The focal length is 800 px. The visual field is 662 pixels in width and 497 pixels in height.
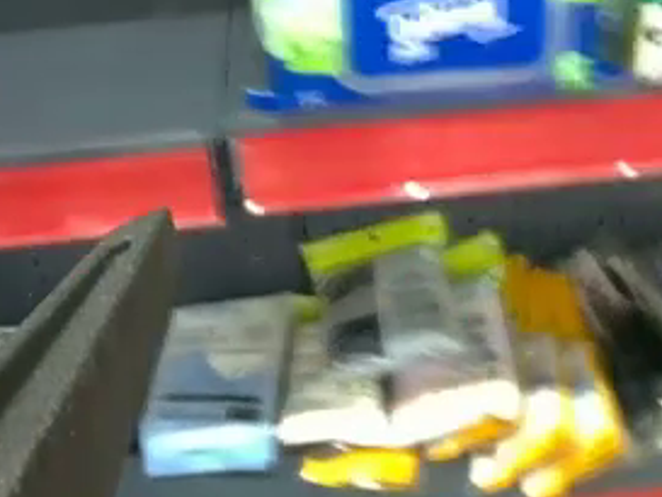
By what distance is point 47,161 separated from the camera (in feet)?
1.343

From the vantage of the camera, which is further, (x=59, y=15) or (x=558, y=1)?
(x=59, y=15)

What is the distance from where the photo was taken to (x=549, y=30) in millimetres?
360

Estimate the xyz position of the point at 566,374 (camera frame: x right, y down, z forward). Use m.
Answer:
(0.210, 0.112, 0.700)

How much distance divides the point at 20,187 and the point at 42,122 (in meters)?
0.042

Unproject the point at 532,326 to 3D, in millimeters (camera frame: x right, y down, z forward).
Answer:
(191, 73, 748)

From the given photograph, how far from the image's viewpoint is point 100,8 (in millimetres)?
535

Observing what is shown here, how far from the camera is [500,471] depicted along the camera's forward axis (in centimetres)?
67.0

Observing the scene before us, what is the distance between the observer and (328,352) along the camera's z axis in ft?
2.412

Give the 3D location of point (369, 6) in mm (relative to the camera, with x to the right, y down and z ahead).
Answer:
(18, -106, 353)

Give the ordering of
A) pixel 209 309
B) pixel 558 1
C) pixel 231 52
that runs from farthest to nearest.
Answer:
pixel 209 309, pixel 231 52, pixel 558 1

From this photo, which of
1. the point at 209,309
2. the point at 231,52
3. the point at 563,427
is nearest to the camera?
the point at 231,52

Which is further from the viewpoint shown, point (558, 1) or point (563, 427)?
point (563, 427)

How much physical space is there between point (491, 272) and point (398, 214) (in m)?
0.110

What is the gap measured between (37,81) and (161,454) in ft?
1.234

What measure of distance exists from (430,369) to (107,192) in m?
0.385

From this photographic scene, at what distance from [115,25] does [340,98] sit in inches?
7.84

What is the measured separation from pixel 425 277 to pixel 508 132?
37.3cm

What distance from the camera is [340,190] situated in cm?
39.8

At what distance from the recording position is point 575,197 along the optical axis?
0.798 m

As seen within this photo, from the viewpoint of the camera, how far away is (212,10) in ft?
1.701

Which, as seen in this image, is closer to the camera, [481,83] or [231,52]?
[481,83]

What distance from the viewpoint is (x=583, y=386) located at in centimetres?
68.6
